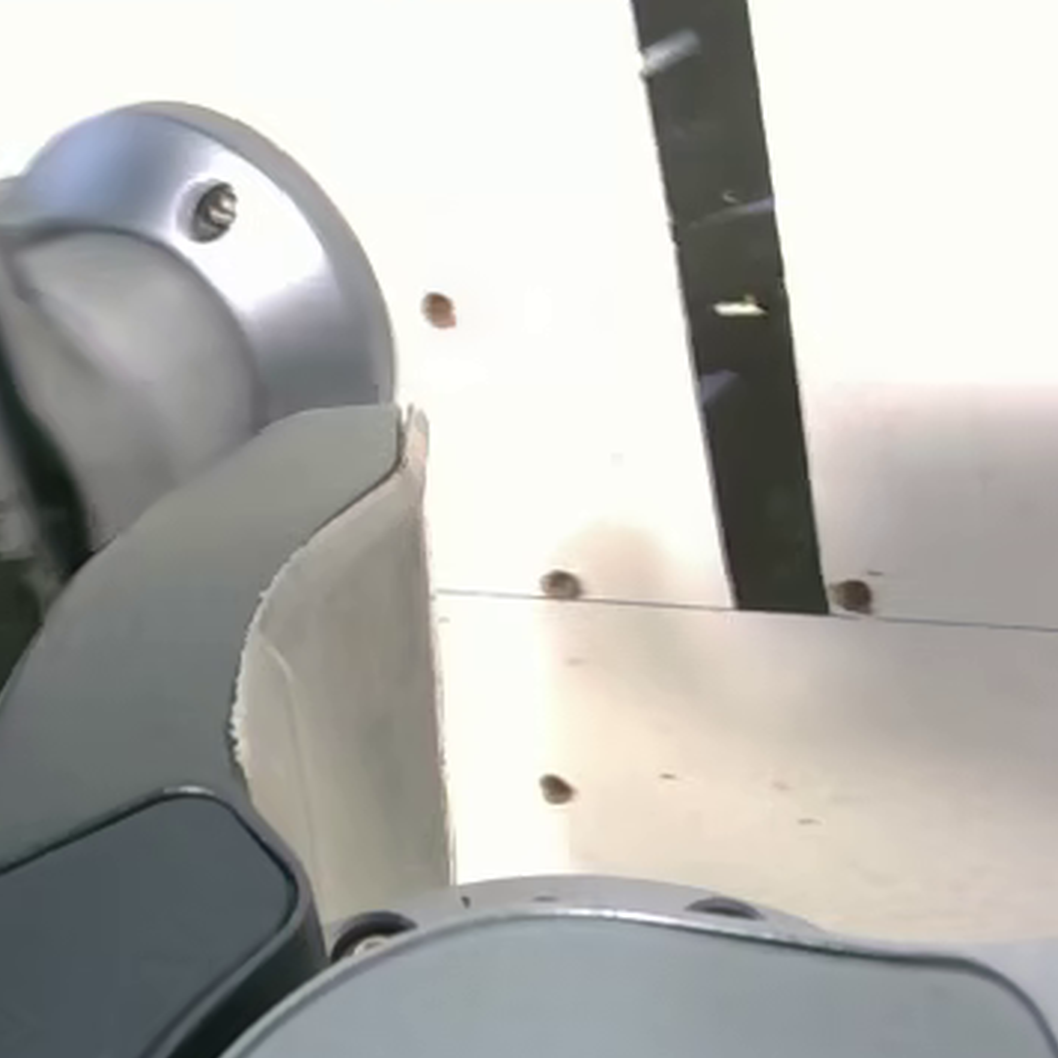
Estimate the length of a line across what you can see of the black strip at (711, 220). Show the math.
Actual size ≈ 1.8 cm
Edges: (672, 226), (773, 211)
Size in the image = √((773 - 672)² + (226 - 211)²) = 102 px
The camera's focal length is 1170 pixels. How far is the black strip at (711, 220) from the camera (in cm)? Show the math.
Distance from the camera = focal length × actual size / size in the image = 1170 × 1.8 / 102 = 20.6 cm
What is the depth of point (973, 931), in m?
0.270
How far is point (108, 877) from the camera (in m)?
0.069
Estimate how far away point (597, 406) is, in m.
0.242
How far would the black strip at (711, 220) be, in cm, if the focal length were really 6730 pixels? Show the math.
Distance from the camera = focal length × actual size / size in the image = 6730 × 1.8 / 102 = 118.8 cm
